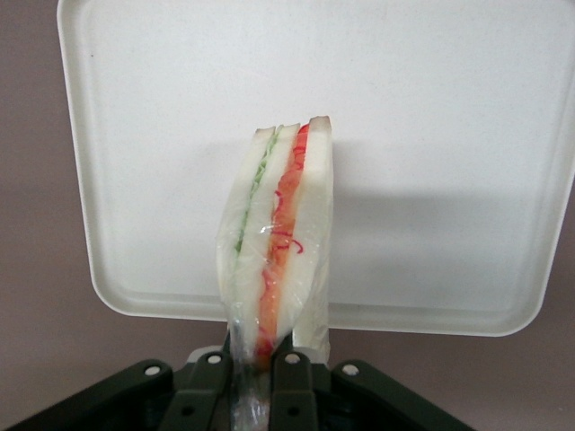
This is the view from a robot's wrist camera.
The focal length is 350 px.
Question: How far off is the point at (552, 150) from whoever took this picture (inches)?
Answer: 10.3

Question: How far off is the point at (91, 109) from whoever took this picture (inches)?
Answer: 10.8

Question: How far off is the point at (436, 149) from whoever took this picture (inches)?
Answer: 10.5

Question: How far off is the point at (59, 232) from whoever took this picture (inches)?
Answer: 12.1

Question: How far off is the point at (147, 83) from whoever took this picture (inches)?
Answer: 10.5

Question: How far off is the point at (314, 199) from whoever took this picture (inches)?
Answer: 6.1

